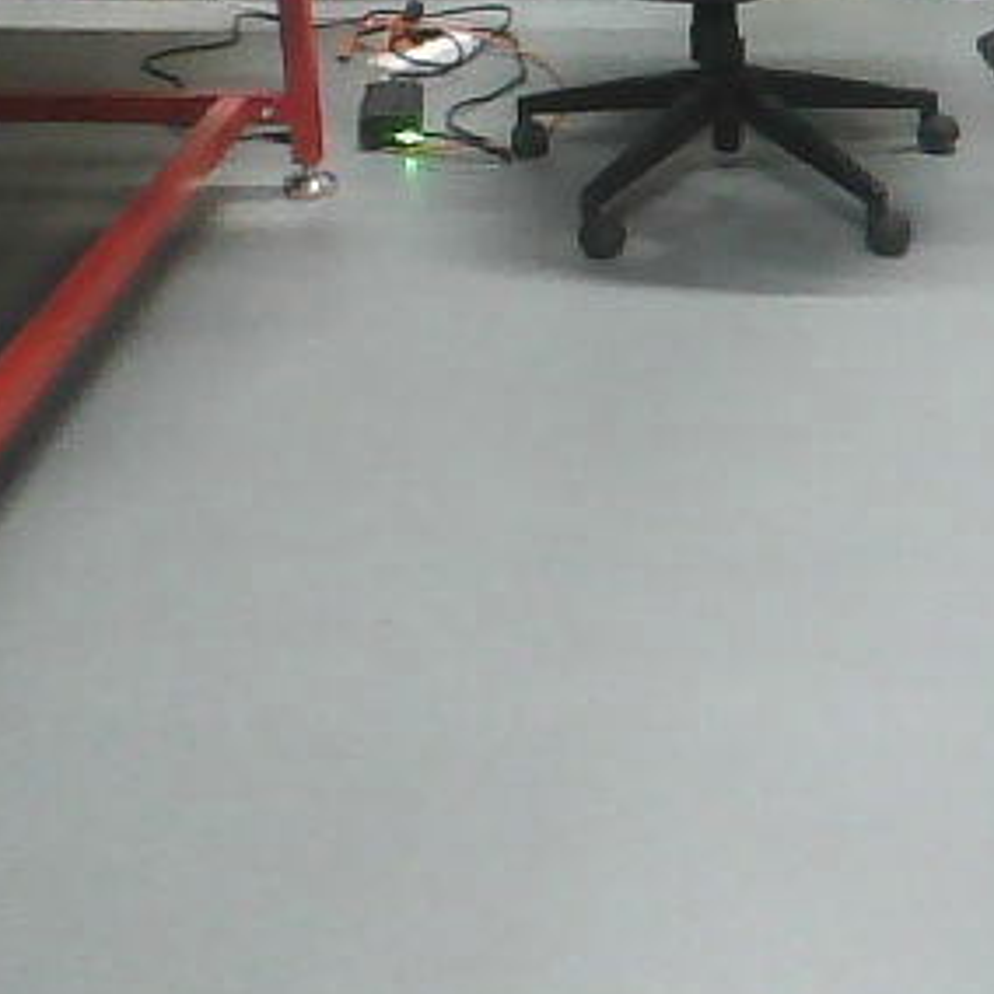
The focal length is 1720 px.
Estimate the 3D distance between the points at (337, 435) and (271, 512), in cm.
14.3
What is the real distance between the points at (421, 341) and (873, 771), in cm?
86.6
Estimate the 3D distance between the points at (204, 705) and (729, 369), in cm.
76.7
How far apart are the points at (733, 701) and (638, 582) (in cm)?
19.3
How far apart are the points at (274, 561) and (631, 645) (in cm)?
37.4
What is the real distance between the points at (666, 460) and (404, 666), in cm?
44.7
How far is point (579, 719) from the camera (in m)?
1.449
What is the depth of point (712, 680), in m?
1.485
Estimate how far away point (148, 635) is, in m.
1.570
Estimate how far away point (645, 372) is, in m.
1.993
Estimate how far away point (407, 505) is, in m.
1.761
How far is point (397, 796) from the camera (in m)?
1.378
